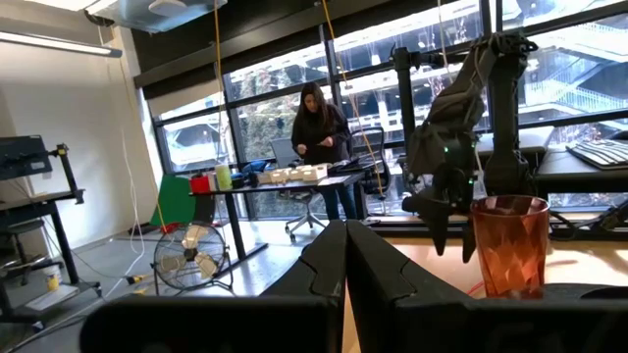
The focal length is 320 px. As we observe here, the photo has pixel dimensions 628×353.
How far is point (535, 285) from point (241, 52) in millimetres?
4283

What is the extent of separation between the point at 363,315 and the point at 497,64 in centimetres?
66.9

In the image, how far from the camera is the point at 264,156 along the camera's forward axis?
4.316 metres

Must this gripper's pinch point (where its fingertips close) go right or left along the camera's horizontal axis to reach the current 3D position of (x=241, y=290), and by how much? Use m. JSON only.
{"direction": "left", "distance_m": 0.635}

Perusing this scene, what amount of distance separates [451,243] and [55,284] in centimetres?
370.6

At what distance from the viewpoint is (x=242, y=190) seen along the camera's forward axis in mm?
2671

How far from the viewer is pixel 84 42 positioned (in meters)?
4.047

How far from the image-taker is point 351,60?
362.1 cm

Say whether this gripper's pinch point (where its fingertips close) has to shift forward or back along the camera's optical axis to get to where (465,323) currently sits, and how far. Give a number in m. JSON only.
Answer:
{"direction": "back", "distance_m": 0.074}

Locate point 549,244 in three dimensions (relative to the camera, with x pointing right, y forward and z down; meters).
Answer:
(0.495, 0.669, 0.139)

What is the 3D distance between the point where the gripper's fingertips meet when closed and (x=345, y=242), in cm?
2.4

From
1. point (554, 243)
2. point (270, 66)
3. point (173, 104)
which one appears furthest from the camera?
point (173, 104)

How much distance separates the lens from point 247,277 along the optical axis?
112.67 inches

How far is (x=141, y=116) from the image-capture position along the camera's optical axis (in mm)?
4902

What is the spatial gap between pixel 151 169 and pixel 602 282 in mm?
5482

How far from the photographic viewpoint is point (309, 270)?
70mm

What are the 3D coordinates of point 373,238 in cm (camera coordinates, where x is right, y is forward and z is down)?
(1.5, 8.7, 1.6)

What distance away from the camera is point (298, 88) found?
395.7cm

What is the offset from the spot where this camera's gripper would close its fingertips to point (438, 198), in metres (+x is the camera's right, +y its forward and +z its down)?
(0.183, 0.395, 0.011)

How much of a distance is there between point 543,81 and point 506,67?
3111mm

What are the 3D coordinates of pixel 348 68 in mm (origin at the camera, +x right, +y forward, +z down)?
(368, 3649, -1286)

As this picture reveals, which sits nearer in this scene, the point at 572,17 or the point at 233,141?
the point at 572,17

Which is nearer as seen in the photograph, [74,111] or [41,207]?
[41,207]

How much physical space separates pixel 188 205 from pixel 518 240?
334.3cm

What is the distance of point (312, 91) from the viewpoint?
298.2cm

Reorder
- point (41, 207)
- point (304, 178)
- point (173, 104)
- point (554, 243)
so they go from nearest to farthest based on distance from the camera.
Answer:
point (554, 243) → point (304, 178) → point (41, 207) → point (173, 104)
